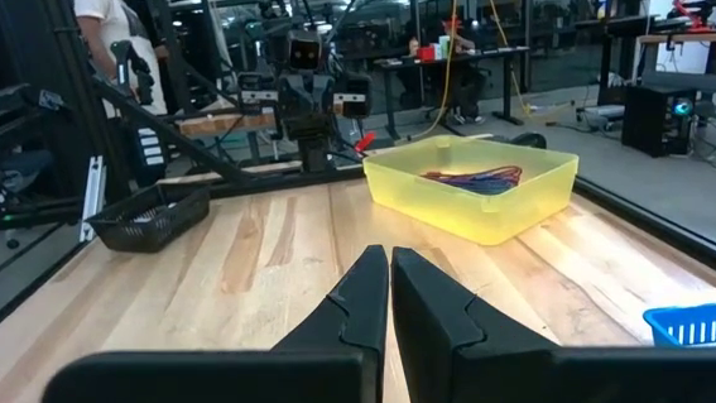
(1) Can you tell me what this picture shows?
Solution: A robot gripper is held over a wooden tabletop with a few plastic containers on it, in a busy workshop with equipment and people in the background.
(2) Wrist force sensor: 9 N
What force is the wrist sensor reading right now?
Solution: The wrist force sensor reads 9 N.
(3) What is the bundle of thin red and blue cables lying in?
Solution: The cables are lying in a translucent yellow bin.
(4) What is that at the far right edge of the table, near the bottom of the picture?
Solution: It is a blue plastic basket with slots in its side, partly cut off by the edge of the picture.
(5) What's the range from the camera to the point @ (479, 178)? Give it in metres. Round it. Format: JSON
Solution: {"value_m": 0.6}
